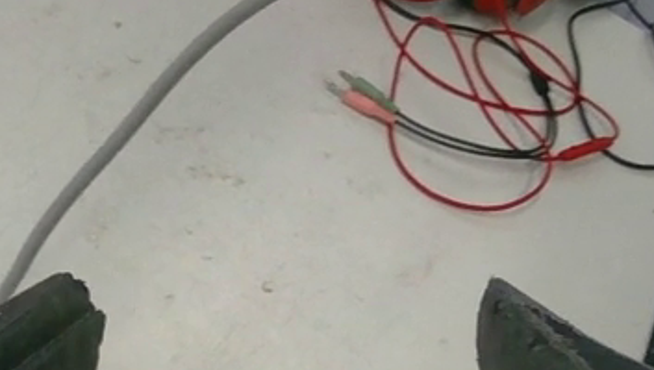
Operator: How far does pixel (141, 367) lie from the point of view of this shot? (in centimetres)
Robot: 32.7 cm.
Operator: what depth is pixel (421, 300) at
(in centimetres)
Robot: 39.5 cm.
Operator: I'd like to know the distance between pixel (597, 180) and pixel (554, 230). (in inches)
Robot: 2.5 in.
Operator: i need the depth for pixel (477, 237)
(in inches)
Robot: 17.1 in.
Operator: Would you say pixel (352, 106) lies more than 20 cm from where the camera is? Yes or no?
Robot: Yes.
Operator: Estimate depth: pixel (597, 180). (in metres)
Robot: 0.499 m.
